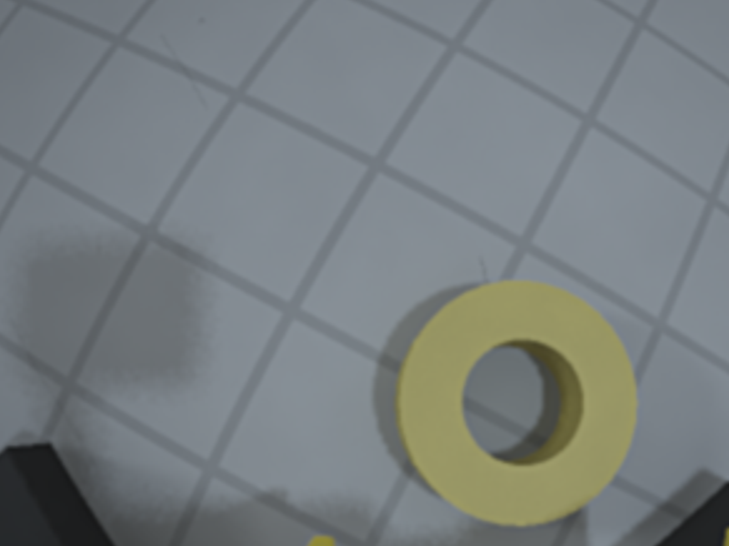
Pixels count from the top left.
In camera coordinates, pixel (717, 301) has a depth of 7 inches.
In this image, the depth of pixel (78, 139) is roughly 7 inches.
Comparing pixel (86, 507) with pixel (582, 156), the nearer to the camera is pixel (86, 507).
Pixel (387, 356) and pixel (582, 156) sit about 3 inches from each other.
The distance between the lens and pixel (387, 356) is 7 inches.
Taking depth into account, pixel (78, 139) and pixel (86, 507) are 4 inches apart.
